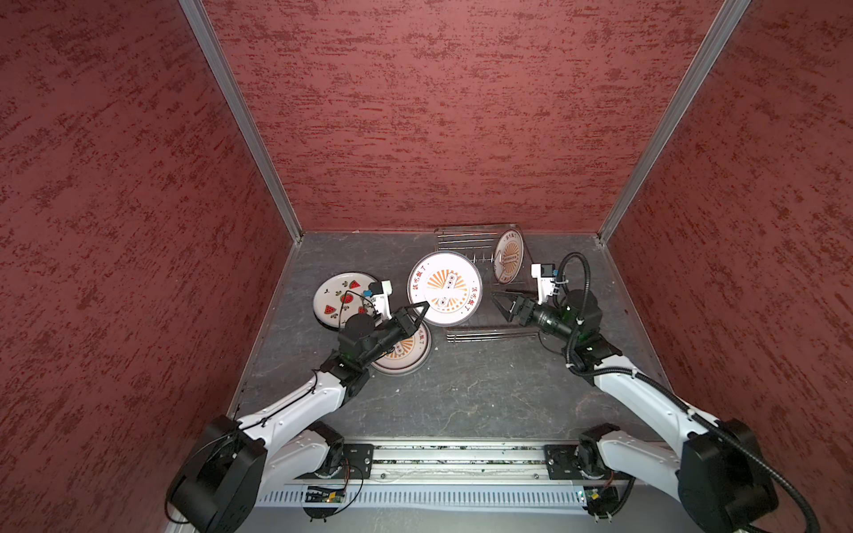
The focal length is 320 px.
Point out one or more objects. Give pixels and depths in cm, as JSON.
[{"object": "aluminium base rail", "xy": [392, 463], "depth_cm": 76.3}]
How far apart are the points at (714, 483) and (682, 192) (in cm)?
76.5
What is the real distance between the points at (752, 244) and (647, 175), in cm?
43.3
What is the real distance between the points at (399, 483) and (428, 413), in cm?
16.3
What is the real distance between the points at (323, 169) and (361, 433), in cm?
80.2
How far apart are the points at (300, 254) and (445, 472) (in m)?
0.856
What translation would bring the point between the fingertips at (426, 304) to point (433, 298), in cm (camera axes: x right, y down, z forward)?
1.6, -1.4, 0.1
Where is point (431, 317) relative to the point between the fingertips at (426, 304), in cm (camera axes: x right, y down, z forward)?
1.2, 3.1, -1.1
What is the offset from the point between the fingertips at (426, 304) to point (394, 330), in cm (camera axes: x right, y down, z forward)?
-6.7, 4.8, -7.9
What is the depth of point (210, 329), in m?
0.799
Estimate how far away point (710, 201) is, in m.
0.807
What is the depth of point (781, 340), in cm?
63.5
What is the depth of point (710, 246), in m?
0.798
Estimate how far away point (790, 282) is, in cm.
61.6
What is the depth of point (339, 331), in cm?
94.4
